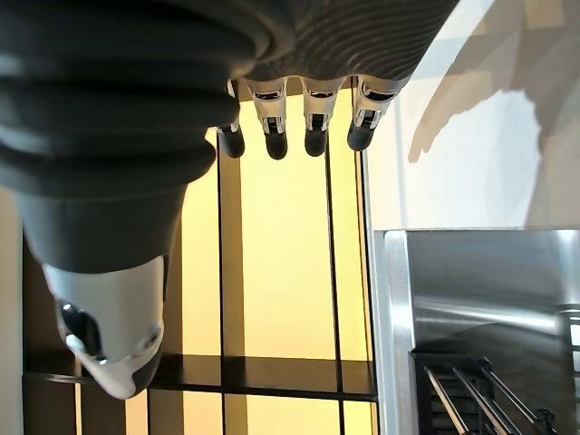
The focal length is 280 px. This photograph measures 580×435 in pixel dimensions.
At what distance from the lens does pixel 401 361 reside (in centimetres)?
39.3

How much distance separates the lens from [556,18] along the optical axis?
8.7cm

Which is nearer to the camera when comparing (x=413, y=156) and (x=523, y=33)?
(x=523, y=33)

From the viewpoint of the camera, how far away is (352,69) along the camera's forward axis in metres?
0.086

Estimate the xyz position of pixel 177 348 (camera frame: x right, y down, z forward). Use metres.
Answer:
(-0.235, 0.281, 0.697)

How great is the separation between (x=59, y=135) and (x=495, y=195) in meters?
0.154

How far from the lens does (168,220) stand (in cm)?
6.7

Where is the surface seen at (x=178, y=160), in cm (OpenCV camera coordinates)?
(-2.0, -1.5, 6.0)

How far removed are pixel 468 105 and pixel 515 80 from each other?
30 millimetres

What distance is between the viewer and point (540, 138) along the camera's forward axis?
0.331 feet

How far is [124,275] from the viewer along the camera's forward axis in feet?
0.211

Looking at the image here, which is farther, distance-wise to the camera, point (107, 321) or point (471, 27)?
point (471, 27)

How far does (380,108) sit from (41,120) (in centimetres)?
11.4

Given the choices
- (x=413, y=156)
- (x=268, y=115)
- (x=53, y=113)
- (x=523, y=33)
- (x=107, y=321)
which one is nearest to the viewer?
(x=53, y=113)

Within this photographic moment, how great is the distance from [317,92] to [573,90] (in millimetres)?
81

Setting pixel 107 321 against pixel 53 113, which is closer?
pixel 53 113

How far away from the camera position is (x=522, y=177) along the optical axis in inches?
4.37

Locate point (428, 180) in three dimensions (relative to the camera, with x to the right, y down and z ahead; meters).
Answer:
(0.099, -0.033, 0.188)

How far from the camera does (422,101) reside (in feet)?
0.600

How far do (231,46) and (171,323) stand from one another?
736 mm

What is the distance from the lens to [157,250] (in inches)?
2.70

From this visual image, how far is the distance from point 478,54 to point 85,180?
0.532 ft

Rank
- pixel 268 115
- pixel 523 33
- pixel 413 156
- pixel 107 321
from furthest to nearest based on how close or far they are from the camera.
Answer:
1. pixel 413 156
2. pixel 268 115
3. pixel 523 33
4. pixel 107 321
